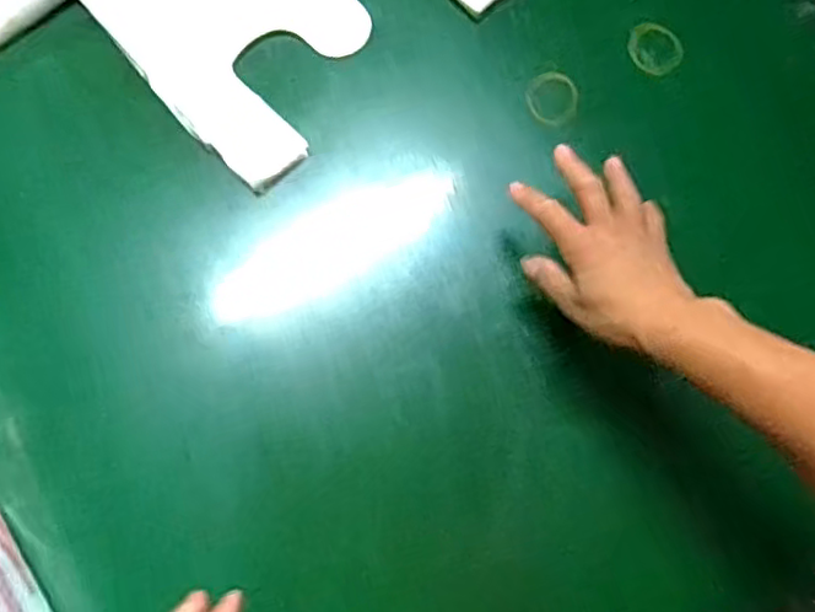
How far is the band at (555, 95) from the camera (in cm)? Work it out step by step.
Endpoints: (553, 70), (553, 127)
Physical span ~ 4.8 cm
Apparent span = 127 - 70 = 57 px
Focal length ~ 770 px
Distance from the camera = focal length * physical span / apparent span = 770 * 4.8 / 57 = 64.8 cm
